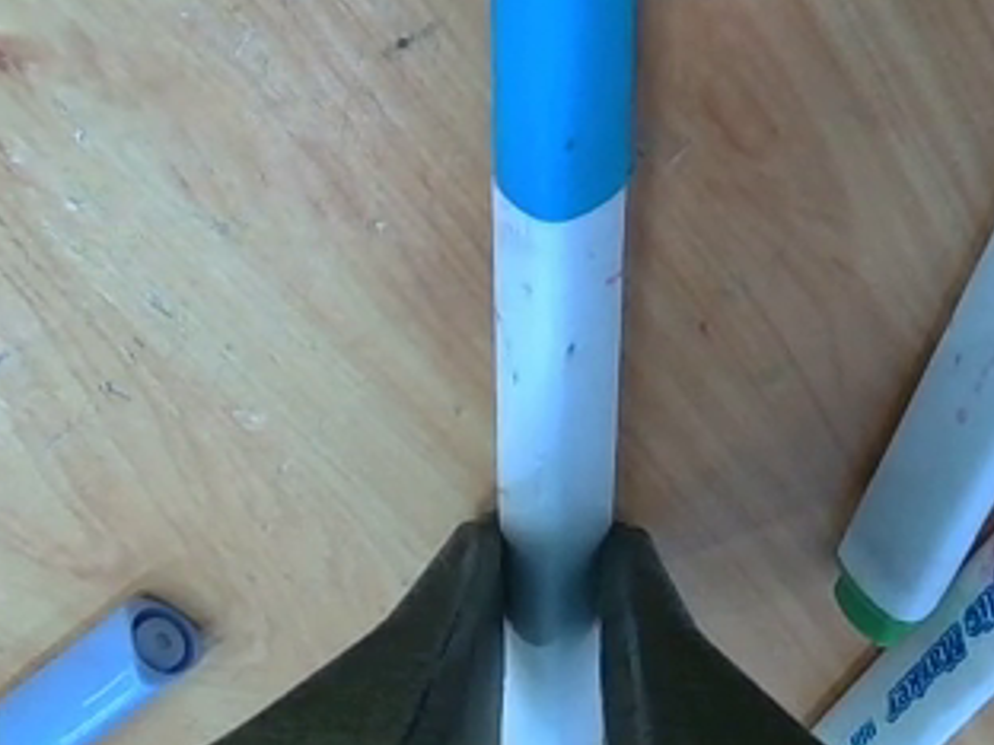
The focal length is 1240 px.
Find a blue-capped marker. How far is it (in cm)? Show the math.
Location: (555, 374)
Opposite edges: (495, 332), (622, 332)
Apparent span = 622 − 495 = 127 px
Real span ≈ 1.3 cm
Depth = focal length × real span / apparent span = 1240 × 1.3 / 127 = 12.7 cm
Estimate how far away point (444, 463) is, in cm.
14.4
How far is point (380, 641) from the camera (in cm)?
10.5
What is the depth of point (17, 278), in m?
0.131
